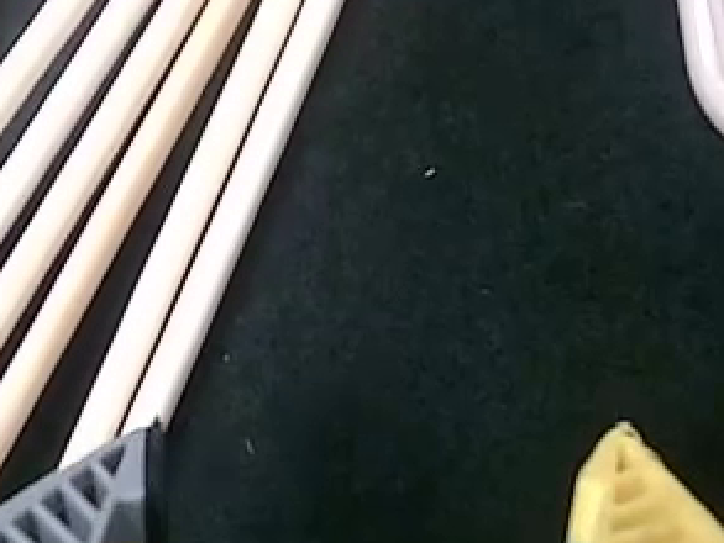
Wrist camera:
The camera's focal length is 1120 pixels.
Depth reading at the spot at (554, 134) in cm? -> approximately 17.0 cm
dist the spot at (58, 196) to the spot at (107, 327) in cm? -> approximately 2.1 cm
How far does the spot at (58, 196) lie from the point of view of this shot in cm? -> approximately 16.1 cm
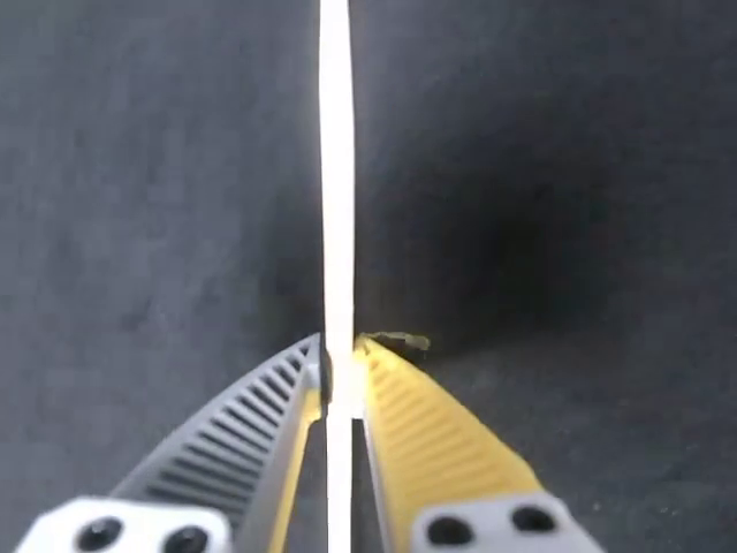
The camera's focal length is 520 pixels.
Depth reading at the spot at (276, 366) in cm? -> approximately 11.6 cm
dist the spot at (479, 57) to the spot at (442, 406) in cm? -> approximately 7.1 cm
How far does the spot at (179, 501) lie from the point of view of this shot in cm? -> approximately 8.1 cm
